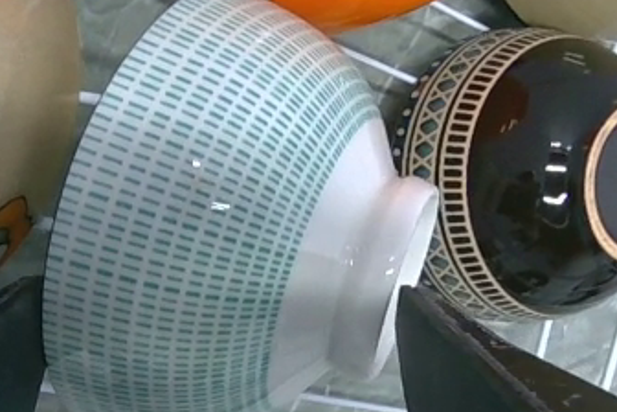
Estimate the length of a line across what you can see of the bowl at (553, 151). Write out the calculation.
Physical size ≈ 9.9 cm
Opposite edges: (512, 31), (581, 309)
Apparent size = √((581 - 512)² + (309 - 31)²) = 286 px
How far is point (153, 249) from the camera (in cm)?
13.1
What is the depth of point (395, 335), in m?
0.149
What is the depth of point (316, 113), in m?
0.143
